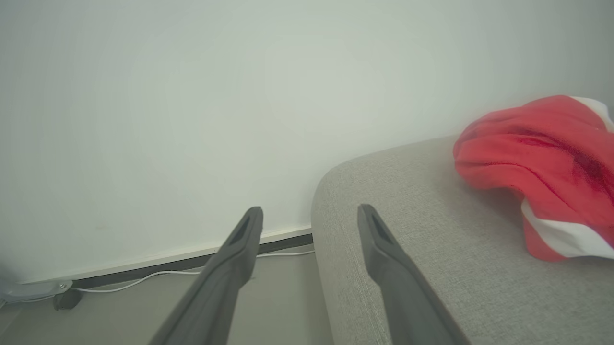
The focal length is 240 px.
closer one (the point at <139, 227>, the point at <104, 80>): The point at <104, 80>
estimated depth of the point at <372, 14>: 0.424 meters
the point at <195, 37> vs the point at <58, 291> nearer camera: The point at <195, 37>
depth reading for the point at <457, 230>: 0.228 meters
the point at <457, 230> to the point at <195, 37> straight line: 0.487 meters
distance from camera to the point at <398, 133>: 0.570 meters
